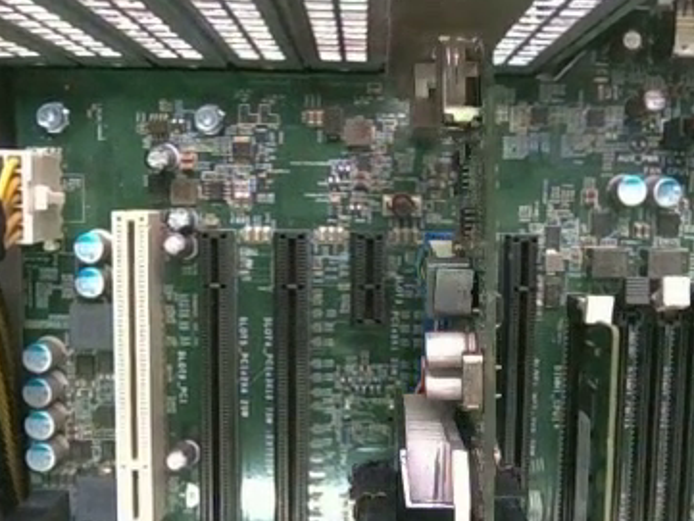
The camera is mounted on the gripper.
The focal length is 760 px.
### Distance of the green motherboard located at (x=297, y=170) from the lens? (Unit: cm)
20.8

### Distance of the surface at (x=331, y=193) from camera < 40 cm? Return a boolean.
True

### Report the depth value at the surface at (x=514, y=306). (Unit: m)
0.203

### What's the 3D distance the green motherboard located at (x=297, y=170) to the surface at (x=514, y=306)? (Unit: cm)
7.0

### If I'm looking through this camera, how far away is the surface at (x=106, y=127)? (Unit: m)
0.208

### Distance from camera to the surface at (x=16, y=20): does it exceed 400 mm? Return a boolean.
False

